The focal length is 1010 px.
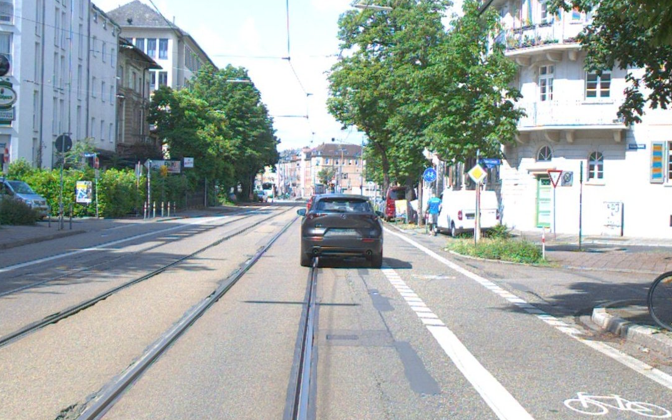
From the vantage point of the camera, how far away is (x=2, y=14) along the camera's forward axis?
183ft

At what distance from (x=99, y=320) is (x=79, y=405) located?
4984mm

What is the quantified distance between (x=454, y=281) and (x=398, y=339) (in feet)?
27.4

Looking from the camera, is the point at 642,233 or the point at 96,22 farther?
the point at 96,22

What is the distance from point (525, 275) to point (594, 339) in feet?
31.4

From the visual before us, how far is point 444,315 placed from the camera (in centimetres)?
1356

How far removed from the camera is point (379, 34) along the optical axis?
53368 millimetres

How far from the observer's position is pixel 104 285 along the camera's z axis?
16.7 m

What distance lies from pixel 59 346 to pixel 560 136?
36.5m

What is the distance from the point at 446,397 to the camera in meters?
7.90

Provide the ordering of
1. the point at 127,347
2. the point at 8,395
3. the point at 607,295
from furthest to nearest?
the point at 607,295
the point at 127,347
the point at 8,395

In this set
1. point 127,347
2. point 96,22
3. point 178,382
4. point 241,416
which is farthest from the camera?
point 96,22

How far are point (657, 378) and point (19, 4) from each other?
52707 mm

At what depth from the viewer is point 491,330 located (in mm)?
12303

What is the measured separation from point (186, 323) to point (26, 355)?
305 centimetres

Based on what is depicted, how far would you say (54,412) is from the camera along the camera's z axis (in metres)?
6.98

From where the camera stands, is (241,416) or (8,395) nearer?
(241,416)

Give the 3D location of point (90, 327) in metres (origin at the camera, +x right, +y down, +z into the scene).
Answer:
(-2.78, 1.27, 11.48)

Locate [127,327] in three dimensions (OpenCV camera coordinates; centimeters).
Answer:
(-237, 127, 1155)

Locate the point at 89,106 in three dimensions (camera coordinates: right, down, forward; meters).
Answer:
(-17.84, -7.19, 73.17)

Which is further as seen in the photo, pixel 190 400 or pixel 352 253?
pixel 352 253

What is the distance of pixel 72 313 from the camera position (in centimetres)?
1280

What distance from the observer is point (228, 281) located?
18035mm
